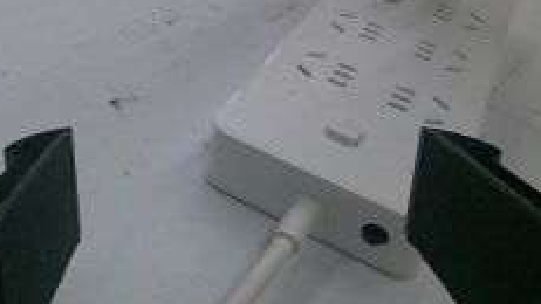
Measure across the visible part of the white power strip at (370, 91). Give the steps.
True size ≈ 8.2 cm
Edges: (276, 51), (470, 134)
Size in the image = sqrt((470 - 276)^2 + (134 - 51)^2) = 211 px
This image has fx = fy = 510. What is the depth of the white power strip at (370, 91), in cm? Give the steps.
Distance from the camera = focal length * true size / size in the image = 510 * 8.2 / 211 = 19.8 cm
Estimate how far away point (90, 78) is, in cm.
24.4
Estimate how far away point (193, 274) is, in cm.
17.2
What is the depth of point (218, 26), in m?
0.286
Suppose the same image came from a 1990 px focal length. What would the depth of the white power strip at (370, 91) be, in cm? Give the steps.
Distance from the camera = focal length * true size / size in the image = 1990 * 8.2 / 211 = 77.3 cm
